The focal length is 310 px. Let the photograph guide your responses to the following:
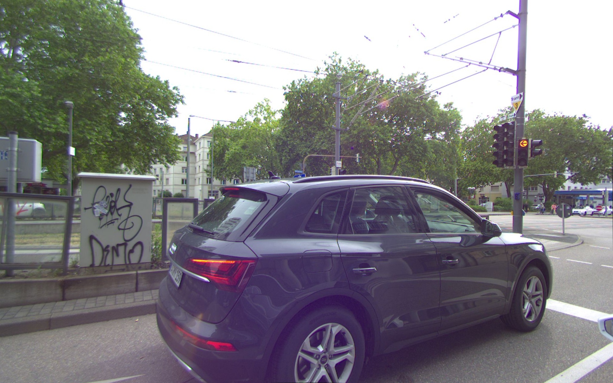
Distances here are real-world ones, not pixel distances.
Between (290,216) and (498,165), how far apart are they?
10.2 meters

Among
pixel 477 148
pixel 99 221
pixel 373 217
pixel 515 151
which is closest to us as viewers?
pixel 373 217

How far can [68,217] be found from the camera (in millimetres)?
3898

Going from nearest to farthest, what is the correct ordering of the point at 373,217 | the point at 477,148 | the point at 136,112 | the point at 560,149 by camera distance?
the point at 373,217 < the point at 136,112 < the point at 560,149 < the point at 477,148

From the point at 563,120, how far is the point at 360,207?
240 ft

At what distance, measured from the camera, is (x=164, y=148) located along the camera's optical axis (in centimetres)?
3308

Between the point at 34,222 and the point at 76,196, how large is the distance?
29.6 ft

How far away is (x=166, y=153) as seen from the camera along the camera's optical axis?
33307 millimetres

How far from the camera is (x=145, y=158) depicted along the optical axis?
31179 millimetres

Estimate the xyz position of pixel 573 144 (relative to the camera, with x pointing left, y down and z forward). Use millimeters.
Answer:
(-50972, -9091, 60602)

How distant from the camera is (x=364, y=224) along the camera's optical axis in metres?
3.56

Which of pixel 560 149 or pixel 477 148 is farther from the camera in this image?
pixel 477 148

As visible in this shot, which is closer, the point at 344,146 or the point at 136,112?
the point at 136,112

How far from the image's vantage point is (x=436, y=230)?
111 inches

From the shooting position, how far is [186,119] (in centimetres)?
3128

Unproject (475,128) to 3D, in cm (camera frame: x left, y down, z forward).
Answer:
(-3758, -1422, 7106)

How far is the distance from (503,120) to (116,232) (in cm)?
1076

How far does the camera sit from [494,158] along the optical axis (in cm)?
1033

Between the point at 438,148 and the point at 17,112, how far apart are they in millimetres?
42213

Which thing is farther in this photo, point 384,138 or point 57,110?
point 384,138

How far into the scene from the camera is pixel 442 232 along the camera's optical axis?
9.36 ft

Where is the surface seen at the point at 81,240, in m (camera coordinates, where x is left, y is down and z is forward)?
(2.83, 0.55, 3.91)

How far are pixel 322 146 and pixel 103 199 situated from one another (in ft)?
127
